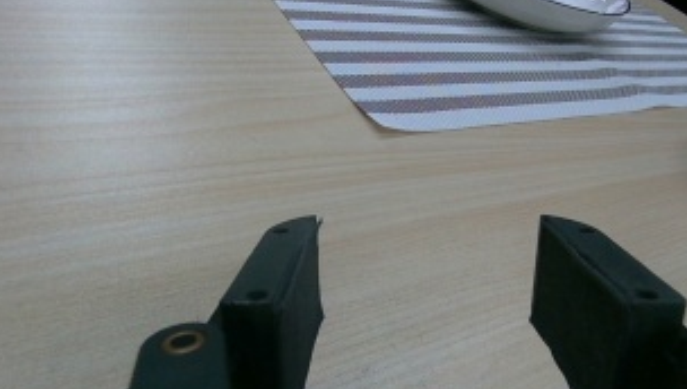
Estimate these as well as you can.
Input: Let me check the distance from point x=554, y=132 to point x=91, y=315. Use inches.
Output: 9.1 in
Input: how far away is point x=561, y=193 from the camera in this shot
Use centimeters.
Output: 21.9 cm
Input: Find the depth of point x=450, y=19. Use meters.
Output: 0.342 m
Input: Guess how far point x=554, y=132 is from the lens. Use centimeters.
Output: 26.1 cm
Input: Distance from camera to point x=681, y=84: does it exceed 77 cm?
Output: No
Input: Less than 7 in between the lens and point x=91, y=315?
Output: Yes
